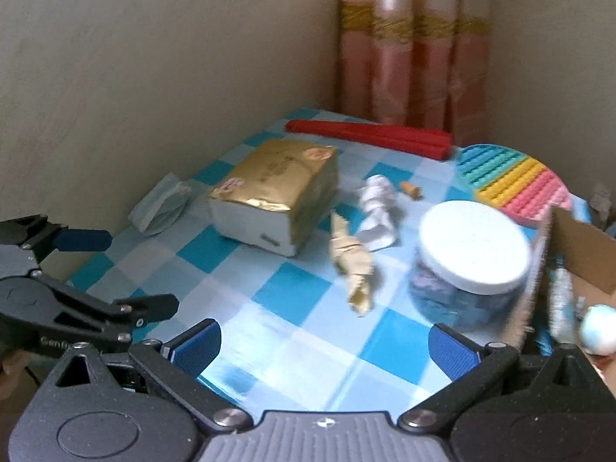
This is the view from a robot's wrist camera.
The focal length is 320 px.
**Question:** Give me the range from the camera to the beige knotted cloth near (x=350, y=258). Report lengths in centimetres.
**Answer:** 29.0 centimetres

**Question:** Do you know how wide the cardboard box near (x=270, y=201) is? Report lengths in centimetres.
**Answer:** 12.0 centimetres

